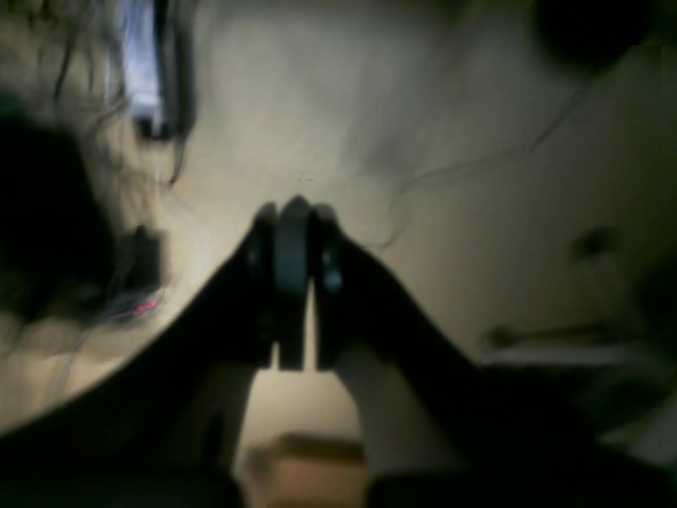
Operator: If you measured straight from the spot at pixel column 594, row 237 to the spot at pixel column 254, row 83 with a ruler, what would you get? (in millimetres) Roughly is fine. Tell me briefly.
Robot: Roughly 241 mm in a straight line.
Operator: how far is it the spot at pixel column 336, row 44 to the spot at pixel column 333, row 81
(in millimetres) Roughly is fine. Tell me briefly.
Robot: approx 18 mm
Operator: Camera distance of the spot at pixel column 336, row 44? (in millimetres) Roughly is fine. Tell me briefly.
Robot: Around 205 mm.
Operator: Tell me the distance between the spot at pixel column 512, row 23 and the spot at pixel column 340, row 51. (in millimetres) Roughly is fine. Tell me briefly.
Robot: Just about 88 mm.
